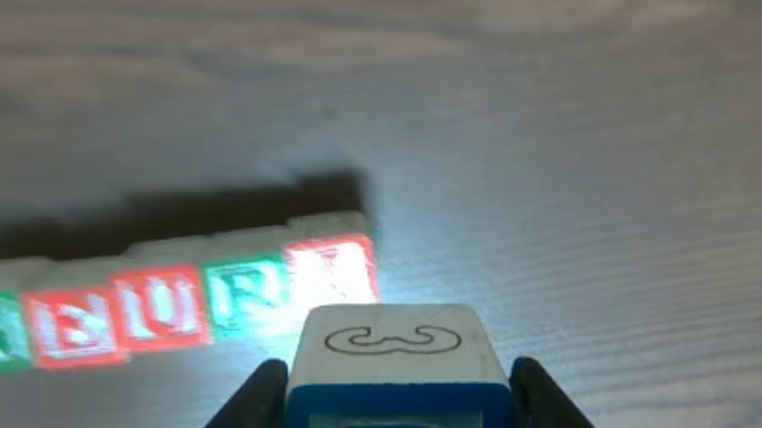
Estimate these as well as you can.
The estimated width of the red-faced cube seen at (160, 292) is 1.1in.
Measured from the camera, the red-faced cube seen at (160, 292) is 8.6in away.
